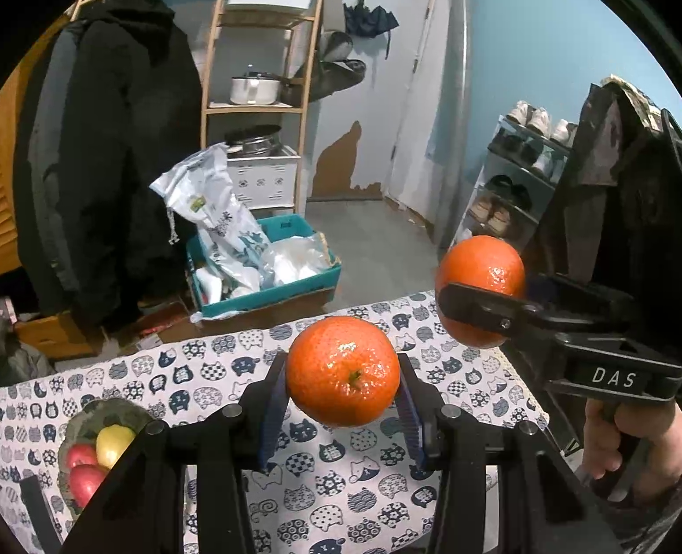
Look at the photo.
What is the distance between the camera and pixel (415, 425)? 7.3 cm.
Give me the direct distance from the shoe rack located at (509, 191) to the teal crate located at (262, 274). 107.9 cm.
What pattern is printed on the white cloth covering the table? It is printed with many small cartoon cats in dark and grey tones.
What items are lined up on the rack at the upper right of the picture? Pairs of shoes
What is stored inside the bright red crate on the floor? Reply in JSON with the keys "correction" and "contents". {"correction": "The crate on the floor is teal, not red.", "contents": "plastic bags"}
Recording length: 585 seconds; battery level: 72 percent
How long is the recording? The recording is 585 seconds long.
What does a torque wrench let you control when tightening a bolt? It lets you control how much turning force is applied to the bolt.
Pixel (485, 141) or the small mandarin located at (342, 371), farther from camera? Pixel (485, 141).
